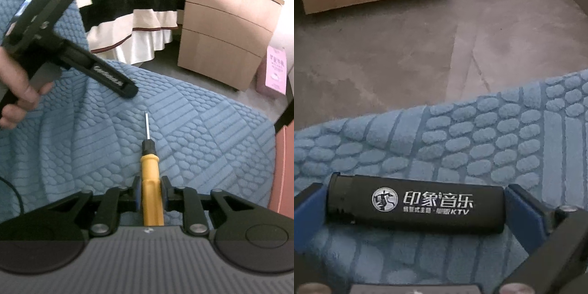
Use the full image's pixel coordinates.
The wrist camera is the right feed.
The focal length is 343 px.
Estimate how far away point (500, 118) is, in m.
0.193
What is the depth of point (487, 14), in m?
0.879
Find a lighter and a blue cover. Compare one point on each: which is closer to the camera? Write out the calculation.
Lighter: at (417, 205), depth ~ 14.0 cm
Blue cover: at (555, 134), depth ~ 18.6 cm
Comparison: 14.0 < 18.6
Closer: lighter
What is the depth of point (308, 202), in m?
0.115
